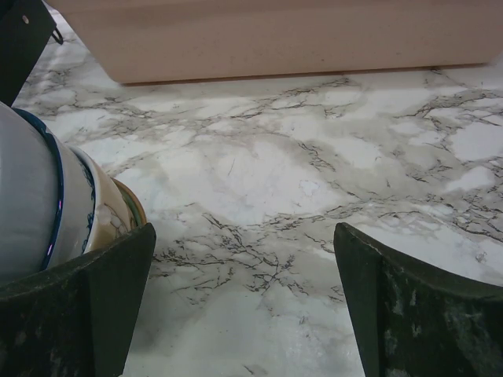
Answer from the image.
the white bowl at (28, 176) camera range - 107 mm
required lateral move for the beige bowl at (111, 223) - Left
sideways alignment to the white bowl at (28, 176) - Left 73 mm
